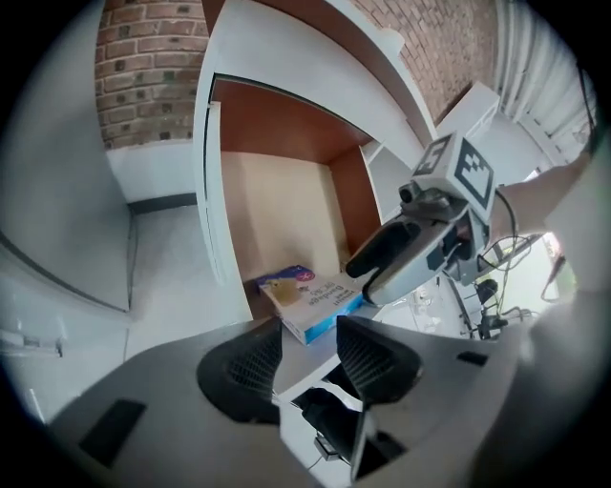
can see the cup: no
